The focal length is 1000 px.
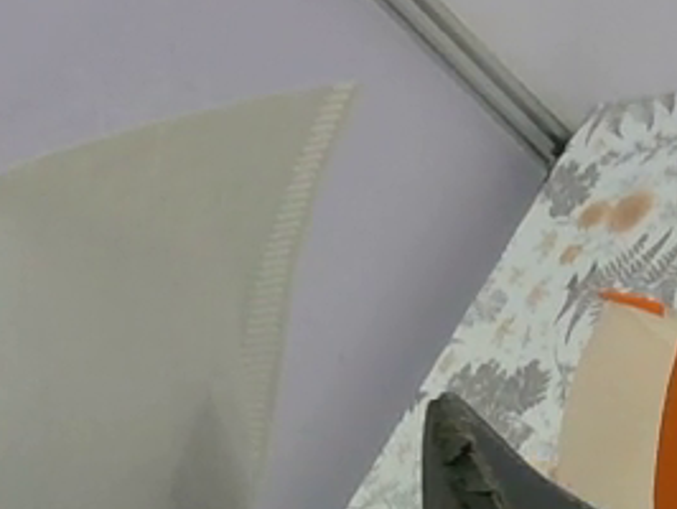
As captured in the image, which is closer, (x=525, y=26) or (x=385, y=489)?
(x=385, y=489)

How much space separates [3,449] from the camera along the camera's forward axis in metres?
0.10

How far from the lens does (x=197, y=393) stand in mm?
102

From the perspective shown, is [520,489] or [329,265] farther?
[329,265]

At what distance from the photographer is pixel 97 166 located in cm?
10.4

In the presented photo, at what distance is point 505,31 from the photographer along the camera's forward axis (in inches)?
34.76

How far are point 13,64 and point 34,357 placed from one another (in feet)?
2.28

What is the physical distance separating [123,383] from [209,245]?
17 millimetres

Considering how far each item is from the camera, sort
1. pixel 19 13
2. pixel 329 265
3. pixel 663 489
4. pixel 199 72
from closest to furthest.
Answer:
pixel 663 489 → pixel 19 13 → pixel 199 72 → pixel 329 265

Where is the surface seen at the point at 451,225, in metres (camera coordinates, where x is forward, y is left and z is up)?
(0.924, -0.104, 0.026)

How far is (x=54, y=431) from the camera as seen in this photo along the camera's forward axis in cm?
9.6

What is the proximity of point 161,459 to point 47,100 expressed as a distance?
2.296ft

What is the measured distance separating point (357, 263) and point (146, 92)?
232 mm

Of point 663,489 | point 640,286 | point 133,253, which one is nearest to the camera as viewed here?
point 133,253

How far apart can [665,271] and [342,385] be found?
0.30 metres

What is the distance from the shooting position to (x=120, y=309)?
101 mm

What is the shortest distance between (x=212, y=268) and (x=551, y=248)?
734 millimetres

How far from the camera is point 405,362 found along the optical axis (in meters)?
0.90

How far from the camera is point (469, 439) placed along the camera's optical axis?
0.12 m

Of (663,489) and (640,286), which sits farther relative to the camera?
(640,286)

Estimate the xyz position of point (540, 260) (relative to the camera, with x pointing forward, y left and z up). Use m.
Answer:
(0.815, -0.165, -0.006)

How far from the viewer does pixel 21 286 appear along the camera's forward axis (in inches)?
3.92

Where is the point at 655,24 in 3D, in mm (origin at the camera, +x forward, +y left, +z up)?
(766, -241, 174)
